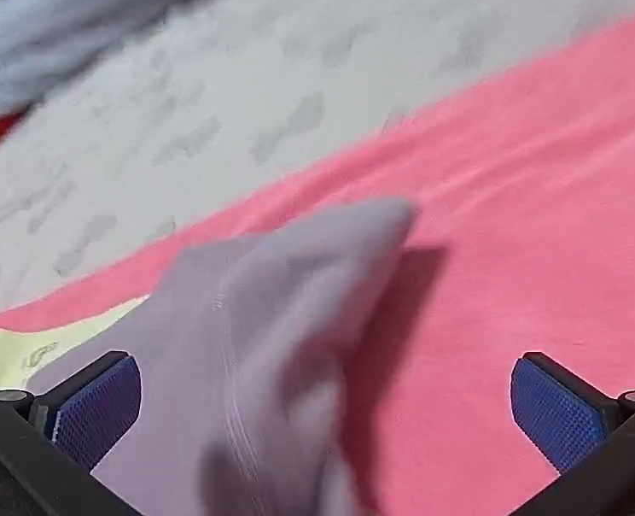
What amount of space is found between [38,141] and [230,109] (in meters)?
0.346

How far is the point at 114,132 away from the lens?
562mm

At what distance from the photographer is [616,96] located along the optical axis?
0.259m

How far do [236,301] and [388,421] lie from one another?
0.202 feet

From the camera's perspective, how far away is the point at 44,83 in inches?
31.85

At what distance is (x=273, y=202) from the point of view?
333mm

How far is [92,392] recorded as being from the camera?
111 millimetres

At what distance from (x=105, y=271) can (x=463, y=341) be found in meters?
0.244

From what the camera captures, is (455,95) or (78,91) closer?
(455,95)

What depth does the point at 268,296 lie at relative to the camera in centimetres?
20.4

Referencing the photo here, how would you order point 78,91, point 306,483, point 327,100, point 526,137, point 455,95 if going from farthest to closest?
1. point 78,91
2. point 327,100
3. point 455,95
4. point 526,137
5. point 306,483

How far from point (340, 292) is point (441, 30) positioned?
0.850 feet

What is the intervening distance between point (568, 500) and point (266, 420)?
115 mm

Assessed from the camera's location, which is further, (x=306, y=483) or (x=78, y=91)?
(x=78, y=91)

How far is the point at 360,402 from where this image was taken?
0.211 meters

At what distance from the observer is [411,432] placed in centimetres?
19.2

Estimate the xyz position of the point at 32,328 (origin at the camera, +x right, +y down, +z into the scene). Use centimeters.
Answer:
(-17.5, 4.5, 36.7)

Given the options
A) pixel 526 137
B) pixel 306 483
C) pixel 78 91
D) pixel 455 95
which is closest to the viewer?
pixel 306 483

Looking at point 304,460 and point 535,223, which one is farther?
point 535,223

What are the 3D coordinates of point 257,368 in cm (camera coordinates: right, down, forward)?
(-1.7, 3.2, 18.3)

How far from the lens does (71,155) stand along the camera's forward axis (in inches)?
22.99

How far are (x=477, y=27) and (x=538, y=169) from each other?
16.3 centimetres

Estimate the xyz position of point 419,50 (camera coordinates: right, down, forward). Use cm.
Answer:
(6.4, -13.0, 38.6)
